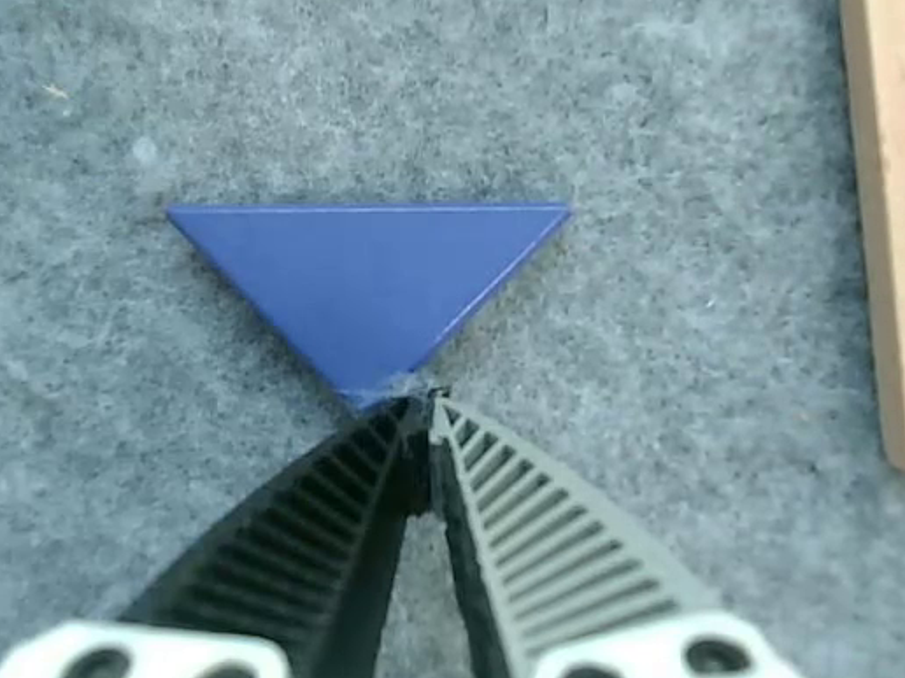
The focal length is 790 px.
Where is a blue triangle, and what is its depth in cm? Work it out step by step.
Pixel: (369, 288)
Opposite edges: (368, 208), (369, 404)
Apparent span = √((369 - 368)² + (404 - 208)²) = 196 px
Real span ≈ 3.0 cm
Depth = focal length · real span / apparent span = 790 · 3.0 / 196 = 12.1 cm
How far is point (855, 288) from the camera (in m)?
0.124
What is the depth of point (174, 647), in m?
0.072
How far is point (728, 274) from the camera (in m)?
0.125
